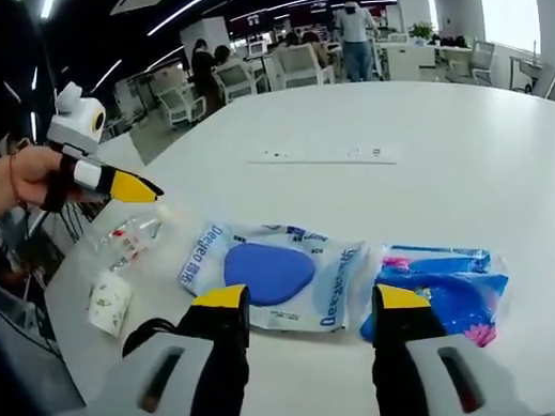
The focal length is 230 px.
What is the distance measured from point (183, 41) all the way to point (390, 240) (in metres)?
6.08

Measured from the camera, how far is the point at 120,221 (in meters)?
0.45

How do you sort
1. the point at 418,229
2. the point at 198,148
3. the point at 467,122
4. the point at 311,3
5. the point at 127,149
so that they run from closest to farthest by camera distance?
the point at 418,229 → the point at 467,122 → the point at 198,148 → the point at 127,149 → the point at 311,3

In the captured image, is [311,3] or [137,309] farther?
[311,3]

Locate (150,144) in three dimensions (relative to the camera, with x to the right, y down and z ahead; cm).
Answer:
(-239.7, -109.0, 359.9)

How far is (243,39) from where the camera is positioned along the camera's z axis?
279.1 cm

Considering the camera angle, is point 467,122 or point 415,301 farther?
point 467,122

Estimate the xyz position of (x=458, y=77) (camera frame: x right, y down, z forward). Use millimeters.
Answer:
(2212, -1594, 1769)

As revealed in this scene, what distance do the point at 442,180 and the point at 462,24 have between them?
5.33m

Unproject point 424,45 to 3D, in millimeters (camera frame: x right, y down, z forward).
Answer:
(1778, -2014, 1815)

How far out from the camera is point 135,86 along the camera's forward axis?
402.1 centimetres

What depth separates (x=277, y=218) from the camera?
31.2 cm

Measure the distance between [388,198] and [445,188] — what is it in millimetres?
89

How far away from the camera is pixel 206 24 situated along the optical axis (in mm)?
3781

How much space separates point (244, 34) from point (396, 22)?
12.066 feet

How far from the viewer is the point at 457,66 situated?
171.7cm

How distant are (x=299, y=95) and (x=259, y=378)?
0.85 metres

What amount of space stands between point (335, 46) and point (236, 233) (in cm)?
321.6

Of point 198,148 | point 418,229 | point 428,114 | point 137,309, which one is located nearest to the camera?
point 418,229

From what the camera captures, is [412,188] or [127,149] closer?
[412,188]

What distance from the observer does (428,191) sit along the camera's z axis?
0.848 ft

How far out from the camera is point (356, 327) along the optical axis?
0.572 feet

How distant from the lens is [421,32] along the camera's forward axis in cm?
192.8
